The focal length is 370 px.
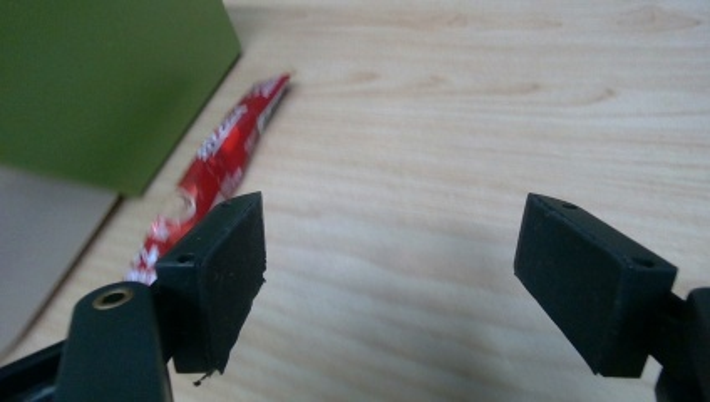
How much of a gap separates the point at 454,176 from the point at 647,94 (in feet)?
0.337

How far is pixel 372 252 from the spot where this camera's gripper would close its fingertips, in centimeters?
3.3

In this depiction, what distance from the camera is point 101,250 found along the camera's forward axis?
0.527 ft

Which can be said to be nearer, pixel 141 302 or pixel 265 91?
pixel 141 302

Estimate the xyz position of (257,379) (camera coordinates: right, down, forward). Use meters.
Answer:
(-0.033, 0.060, 0.121)

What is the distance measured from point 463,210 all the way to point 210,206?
105mm

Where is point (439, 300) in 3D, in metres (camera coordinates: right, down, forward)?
(0.030, 0.035, 0.128)

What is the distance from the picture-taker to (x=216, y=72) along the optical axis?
0.212 m

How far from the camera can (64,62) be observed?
0.131 metres

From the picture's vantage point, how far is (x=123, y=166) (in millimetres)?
162

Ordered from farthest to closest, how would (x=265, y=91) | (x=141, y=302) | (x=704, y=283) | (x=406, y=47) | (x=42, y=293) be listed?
(x=406, y=47) > (x=265, y=91) > (x=42, y=293) > (x=704, y=283) > (x=141, y=302)

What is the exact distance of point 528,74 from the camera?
0.188 m

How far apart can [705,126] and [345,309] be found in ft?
0.559

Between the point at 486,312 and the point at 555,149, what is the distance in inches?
3.21

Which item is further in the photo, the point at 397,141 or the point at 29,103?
the point at 397,141

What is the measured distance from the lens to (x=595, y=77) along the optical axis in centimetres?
18.1

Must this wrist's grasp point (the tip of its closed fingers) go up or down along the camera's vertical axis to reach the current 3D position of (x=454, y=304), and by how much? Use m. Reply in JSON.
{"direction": "down", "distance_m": 0.029}

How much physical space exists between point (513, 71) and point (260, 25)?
173 mm

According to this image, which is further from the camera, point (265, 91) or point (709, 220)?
point (265, 91)

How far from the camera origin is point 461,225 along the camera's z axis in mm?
144

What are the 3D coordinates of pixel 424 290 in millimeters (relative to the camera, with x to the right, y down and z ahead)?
(25, 32, 131)

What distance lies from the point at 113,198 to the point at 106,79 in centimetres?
5.3

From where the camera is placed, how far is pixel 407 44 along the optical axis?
0.218m

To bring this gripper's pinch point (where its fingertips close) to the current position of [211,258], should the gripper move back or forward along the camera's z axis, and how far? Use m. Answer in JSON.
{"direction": "back", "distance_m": 0.045}

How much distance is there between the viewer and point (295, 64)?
22.3 cm

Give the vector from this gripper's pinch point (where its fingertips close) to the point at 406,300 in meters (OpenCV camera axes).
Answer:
(0.010, 0.029, 0.017)

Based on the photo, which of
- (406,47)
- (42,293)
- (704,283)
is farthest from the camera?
(406,47)
